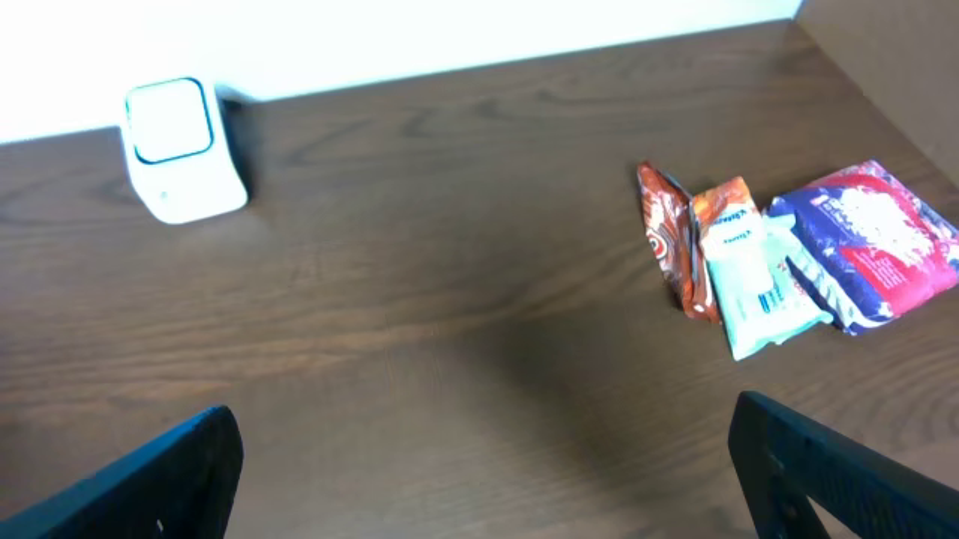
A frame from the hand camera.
Q: Give me the width of the snack packet at column 667, row 211, please. Roughly is fine.
A: 37 mm
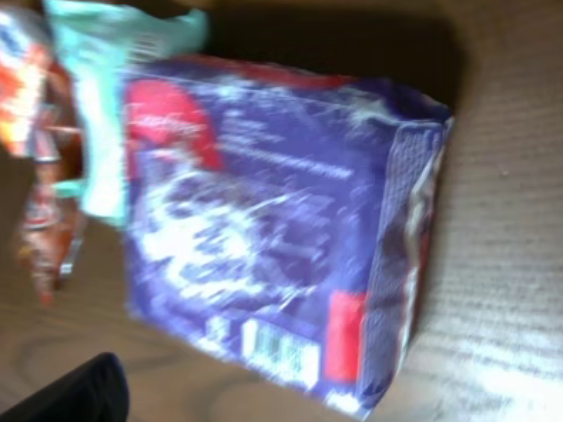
Q: Give me the width of the purple packet at column 285, row 157, please. Roughly is fine.
A: 117 mm
